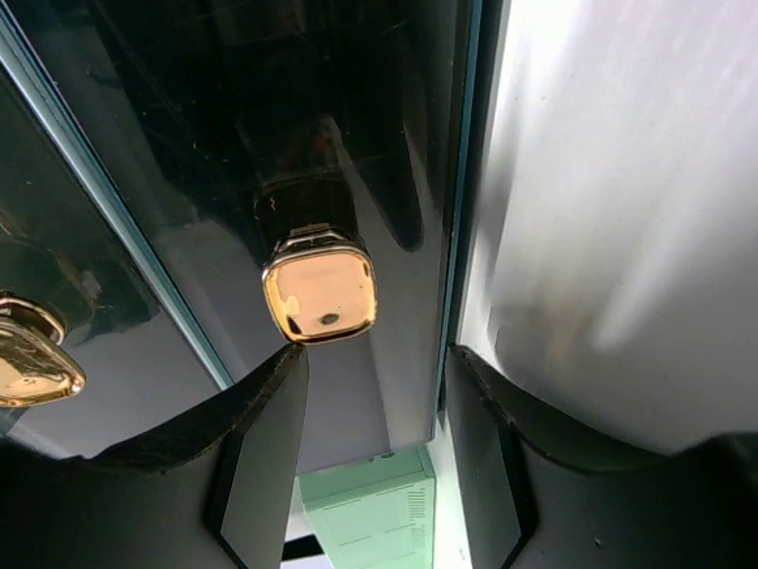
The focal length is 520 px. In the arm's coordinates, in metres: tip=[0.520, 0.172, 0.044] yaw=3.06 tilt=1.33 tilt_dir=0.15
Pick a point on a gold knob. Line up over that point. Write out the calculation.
Gold knob: at (16, 367)
Where the gripper would land: (489, 328)
Gap right in the image ≈ -0.010 m
Gap up in the image ≈ 0.023 m (measured in the arm's xy plane; from this camera angle, the point appears below the landing spot)
Image right, in the arm's axes = (cos(yaw), sin(yaw)) = (cos(3.06), sin(3.06)) = (-0.997, 0.082)
Image up, in the arm's axes = (-sin(yaw), cos(yaw)) = (-0.082, -0.997)
Move = gap right × image right + gap up × image up = -0.010 × (-0.997, 0.082) + 0.023 × (-0.082, -0.997) = (0.008, -0.024) m
New position = tip + move = (0.520, 0.172) + (0.008, -0.024) = (0.528, 0.148) m
Length of the move = √(0.008² + (-0.024)²) = 0.025 m
Lined up before the move (within 0.02 m)? 0.025 ≥ 0.02, so no
